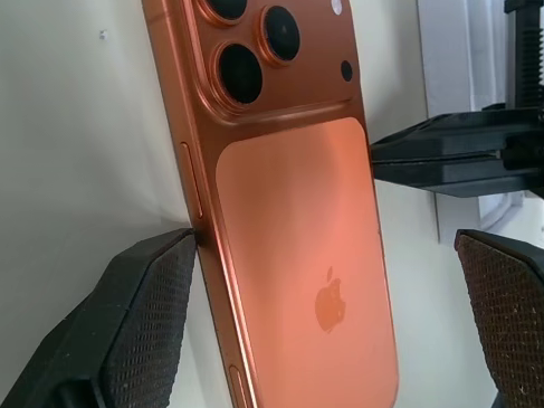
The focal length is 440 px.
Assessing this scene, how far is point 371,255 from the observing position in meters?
0.148

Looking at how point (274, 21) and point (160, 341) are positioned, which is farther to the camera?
point (274, 21)

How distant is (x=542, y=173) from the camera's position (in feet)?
0.530

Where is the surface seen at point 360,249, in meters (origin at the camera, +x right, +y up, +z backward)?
(0.029, -0.015, -0.143)

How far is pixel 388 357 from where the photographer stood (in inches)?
6.21

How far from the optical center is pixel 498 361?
0.267 ft

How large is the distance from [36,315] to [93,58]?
50 millimetres

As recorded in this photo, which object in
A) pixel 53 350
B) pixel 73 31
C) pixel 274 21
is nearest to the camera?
pixel 53 350

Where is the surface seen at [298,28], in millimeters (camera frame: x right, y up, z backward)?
(7, 47, -117)

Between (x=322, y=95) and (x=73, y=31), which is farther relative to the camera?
(x=322, y=95)

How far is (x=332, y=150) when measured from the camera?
132mm

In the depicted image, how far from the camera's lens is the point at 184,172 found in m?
0.099

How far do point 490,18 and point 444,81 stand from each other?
6.9 centimetres

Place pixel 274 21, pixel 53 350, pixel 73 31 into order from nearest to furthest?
pixel 53 350
pixel 73 31
pixel 274 21

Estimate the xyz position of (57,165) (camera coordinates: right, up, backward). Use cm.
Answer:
(-4.0, 0.7, -8.3)

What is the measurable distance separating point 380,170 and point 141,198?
0.086 metres

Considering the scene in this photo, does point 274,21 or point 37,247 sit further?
point 274,21

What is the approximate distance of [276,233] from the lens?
11.3cm

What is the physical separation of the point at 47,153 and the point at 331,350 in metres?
0.094

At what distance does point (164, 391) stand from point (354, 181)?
0.087m

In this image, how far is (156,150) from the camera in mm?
98

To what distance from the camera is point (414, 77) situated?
20.7 cm

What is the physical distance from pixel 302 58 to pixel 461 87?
12.2 centimetres
